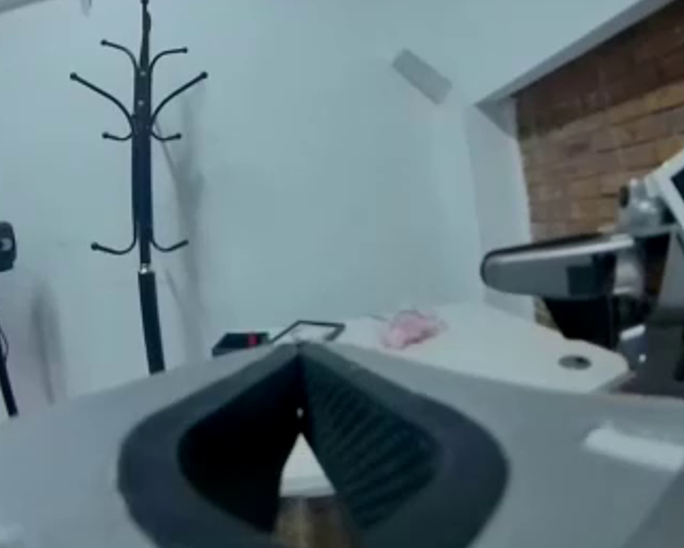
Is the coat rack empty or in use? Empty, nothing hanging on it.
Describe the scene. A gripper with dark, padded fingers is in the foreground, facing a white table with a crumpled pink item and a few dark objects on it. A black coat rack stands against a pale wall on the left. On the right there is a grey and black mechanical device in front of a brick wall.
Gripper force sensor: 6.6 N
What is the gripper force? The gripper force is 6.6 N.
Report the depth value at the point at (x=243, y=340). 57.0 cm.
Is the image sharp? No, it's somewhat blurry.
